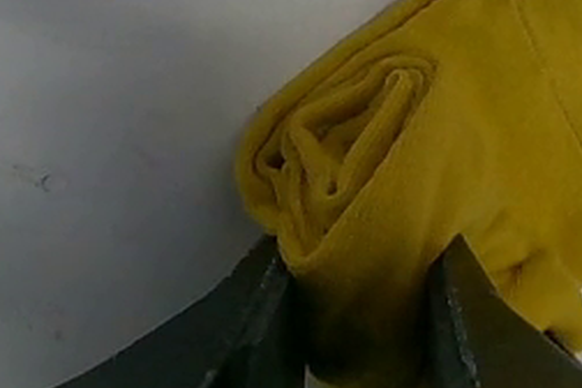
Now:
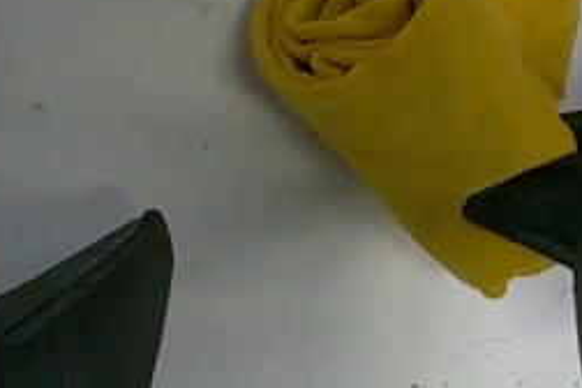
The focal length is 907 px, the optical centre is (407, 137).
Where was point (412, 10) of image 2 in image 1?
moved
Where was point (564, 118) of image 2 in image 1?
moved
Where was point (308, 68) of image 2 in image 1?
moved
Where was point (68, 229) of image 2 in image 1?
out of view
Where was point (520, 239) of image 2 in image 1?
moved
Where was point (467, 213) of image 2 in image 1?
moved
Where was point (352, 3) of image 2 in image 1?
moved
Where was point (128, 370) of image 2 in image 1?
on the gripper
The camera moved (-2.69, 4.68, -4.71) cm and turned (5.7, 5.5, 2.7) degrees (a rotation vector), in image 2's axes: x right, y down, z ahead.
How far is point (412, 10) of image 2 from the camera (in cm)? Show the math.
In image 1: it moved, so can't triangulate
Estimated depth ≈ 17.1 cm
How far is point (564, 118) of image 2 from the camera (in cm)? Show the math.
In image 1: it moved, so can't triangulate
Estimated depth ≈ 19.1 cm
